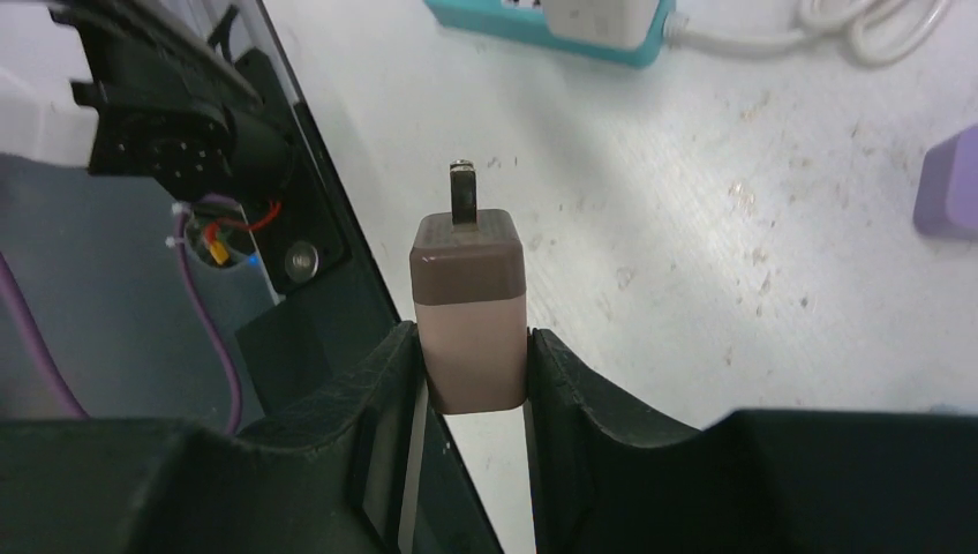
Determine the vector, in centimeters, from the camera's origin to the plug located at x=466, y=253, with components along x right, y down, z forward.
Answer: -0.4, -0.5, 11.3
